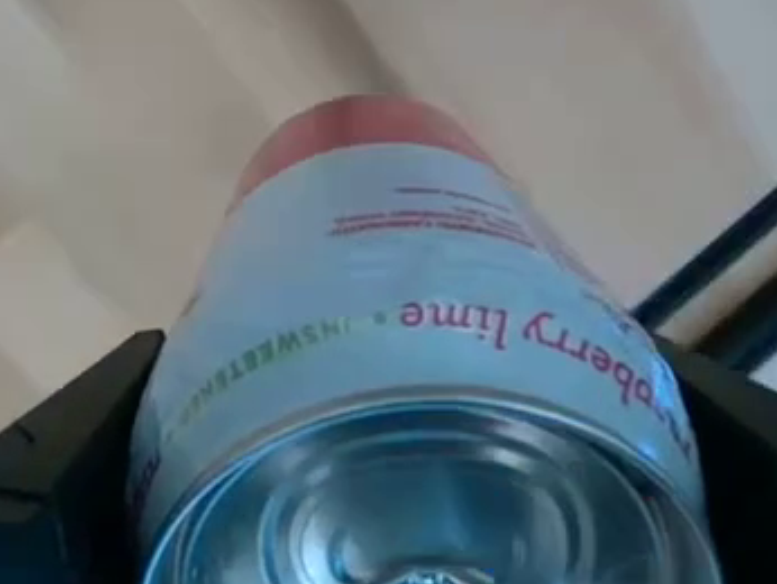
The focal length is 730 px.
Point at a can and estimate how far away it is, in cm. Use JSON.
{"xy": [416, 490], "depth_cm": 6.7}
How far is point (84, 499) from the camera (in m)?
0.071
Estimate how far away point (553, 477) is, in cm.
6.7
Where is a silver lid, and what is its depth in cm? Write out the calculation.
Position in the image: (432, 531)
Endpoints: (167, 530), (699, 530)
Size in pixels = 699 - 167 = 532 px
Actual size ≈ 4.9 cm
Depth = focal length · actual size / size in pixels = 730 · 4.9 / 532 = 6.7 cm
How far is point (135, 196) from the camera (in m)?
0.286
